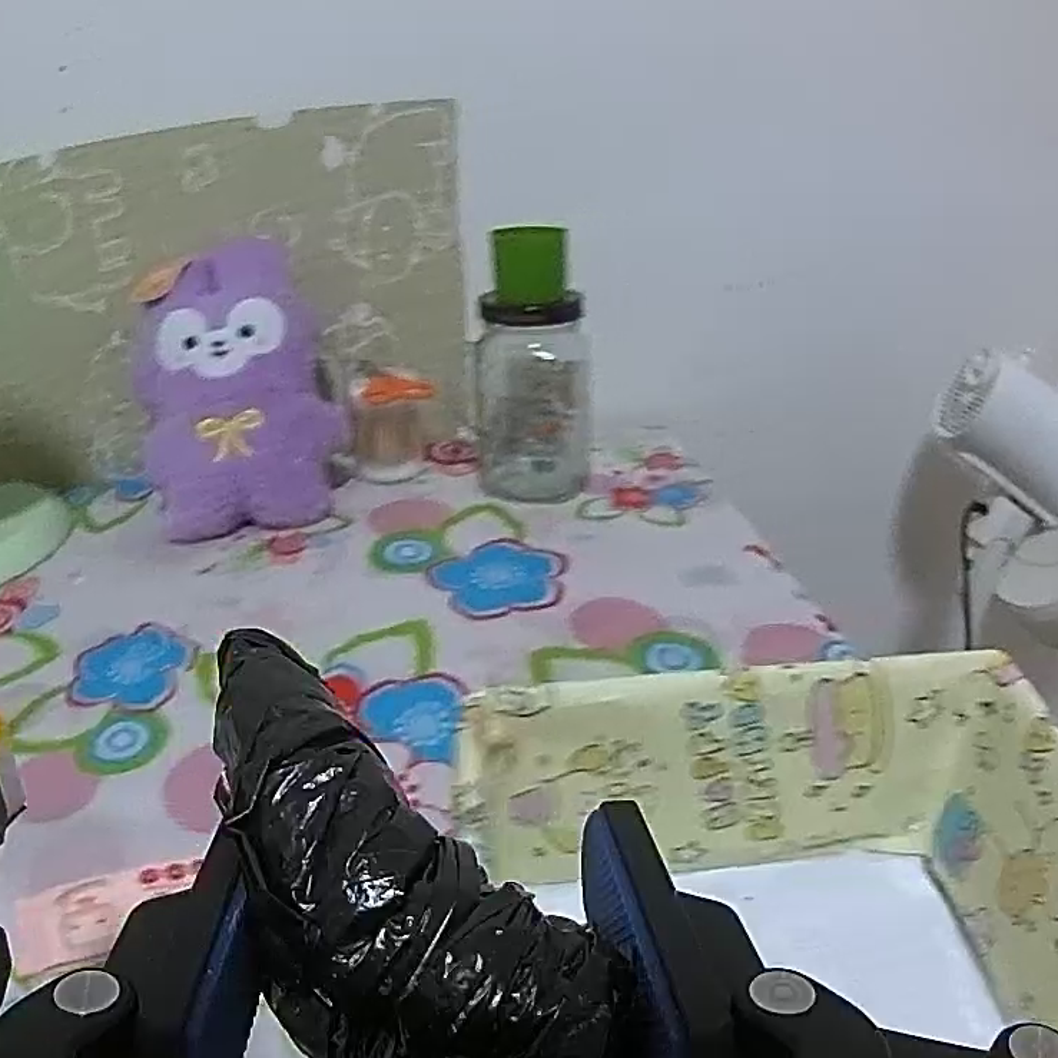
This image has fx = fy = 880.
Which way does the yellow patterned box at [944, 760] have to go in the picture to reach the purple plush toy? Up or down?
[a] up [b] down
[a] up
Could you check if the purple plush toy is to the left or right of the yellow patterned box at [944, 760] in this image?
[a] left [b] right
[a] left
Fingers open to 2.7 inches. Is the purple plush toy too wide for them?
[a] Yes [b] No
[a] Yes
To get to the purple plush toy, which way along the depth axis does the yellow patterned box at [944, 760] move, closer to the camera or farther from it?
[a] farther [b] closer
[a] farther
